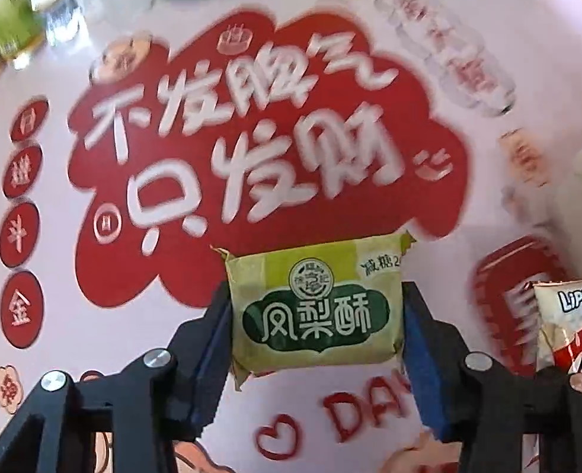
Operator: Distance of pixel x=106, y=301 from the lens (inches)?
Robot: 9.1
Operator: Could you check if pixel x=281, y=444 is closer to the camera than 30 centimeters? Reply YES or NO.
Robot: YES
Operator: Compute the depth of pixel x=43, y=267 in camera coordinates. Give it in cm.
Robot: 24.0
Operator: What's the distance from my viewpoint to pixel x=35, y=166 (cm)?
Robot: 27.6
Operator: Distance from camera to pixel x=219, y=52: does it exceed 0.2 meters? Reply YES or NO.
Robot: YES
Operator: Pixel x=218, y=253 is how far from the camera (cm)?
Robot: 24.1
